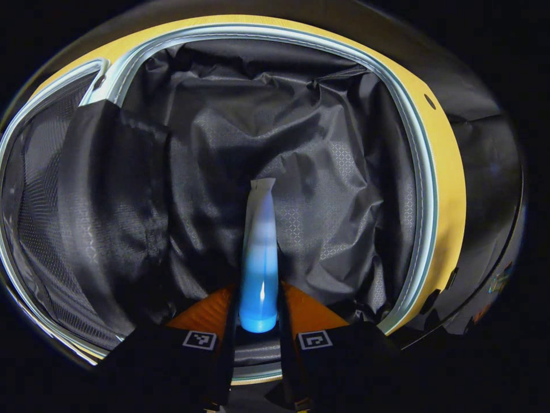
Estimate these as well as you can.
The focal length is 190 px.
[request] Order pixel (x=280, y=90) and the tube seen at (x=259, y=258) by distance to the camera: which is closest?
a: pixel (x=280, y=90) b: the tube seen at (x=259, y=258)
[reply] b
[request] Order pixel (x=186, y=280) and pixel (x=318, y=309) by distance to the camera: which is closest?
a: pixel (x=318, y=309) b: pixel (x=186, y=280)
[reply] a
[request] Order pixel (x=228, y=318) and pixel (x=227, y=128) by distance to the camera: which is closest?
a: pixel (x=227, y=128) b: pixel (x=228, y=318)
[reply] b
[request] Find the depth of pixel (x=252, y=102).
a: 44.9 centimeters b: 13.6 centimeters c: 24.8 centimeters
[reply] b
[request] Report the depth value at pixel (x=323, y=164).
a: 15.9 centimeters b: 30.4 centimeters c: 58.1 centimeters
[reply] a
